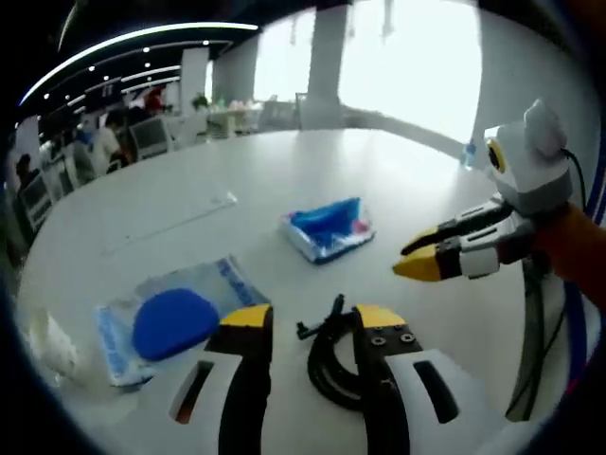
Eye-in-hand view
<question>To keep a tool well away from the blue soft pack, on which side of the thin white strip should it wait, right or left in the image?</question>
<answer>Left.</answer>
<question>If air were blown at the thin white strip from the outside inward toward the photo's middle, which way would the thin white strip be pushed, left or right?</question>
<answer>Right.</answer>
